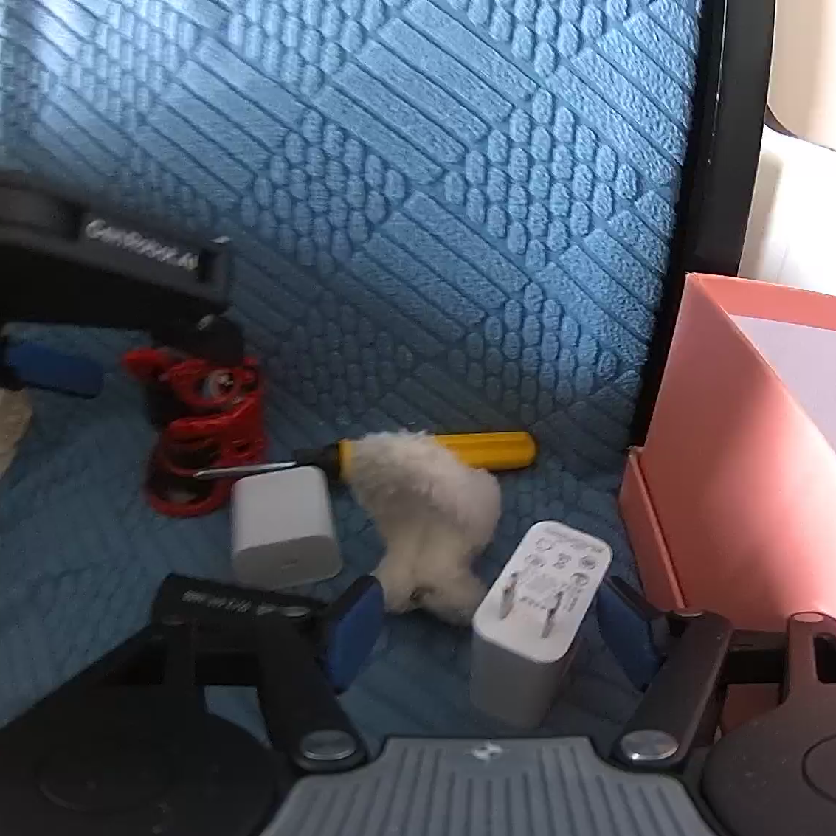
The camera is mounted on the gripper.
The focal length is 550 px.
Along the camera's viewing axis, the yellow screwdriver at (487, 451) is 25.3 cm out.
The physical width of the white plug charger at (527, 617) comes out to 2.8 cm.
